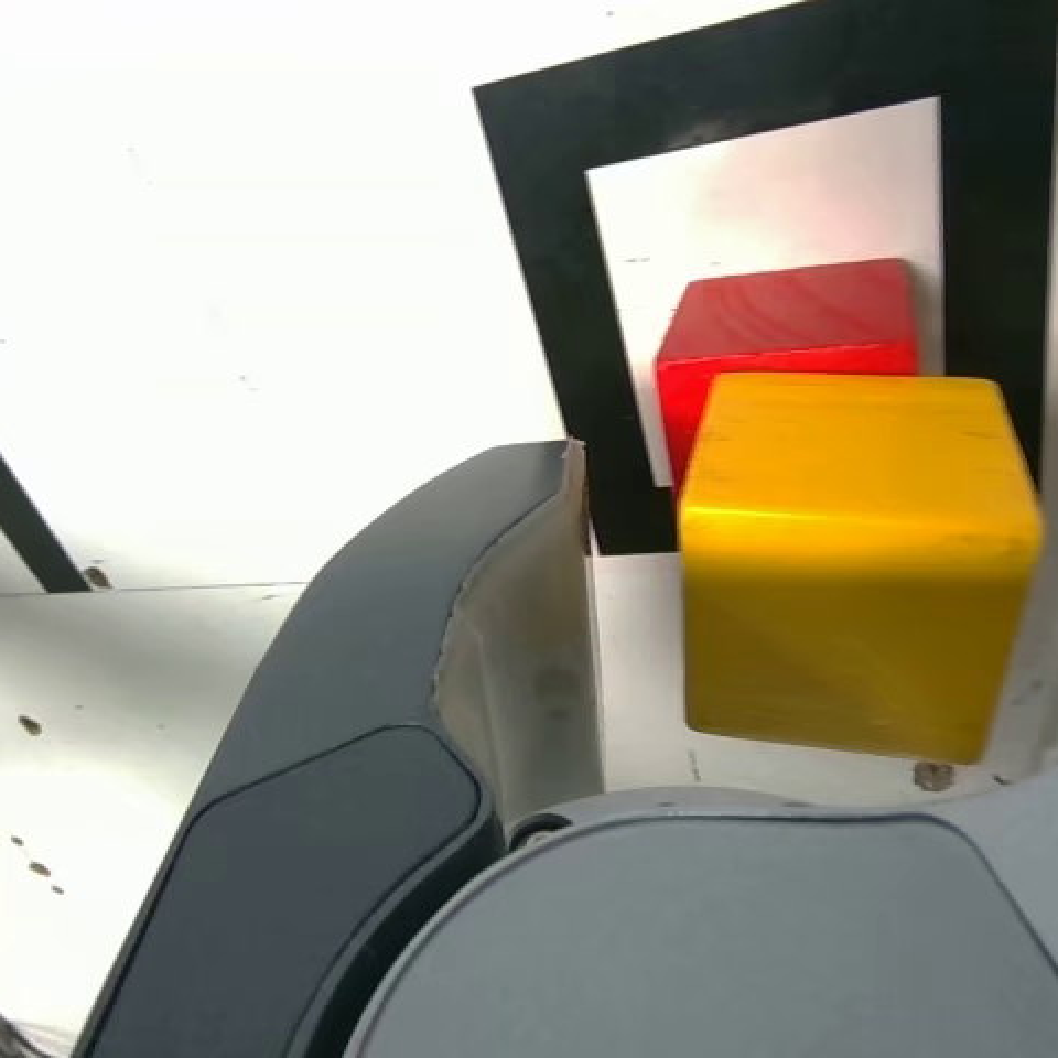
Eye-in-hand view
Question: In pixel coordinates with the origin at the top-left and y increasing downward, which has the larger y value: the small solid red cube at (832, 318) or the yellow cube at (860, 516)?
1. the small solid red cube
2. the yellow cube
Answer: 2

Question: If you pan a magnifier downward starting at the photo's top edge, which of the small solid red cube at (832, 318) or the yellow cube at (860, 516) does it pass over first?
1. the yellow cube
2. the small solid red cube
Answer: 2

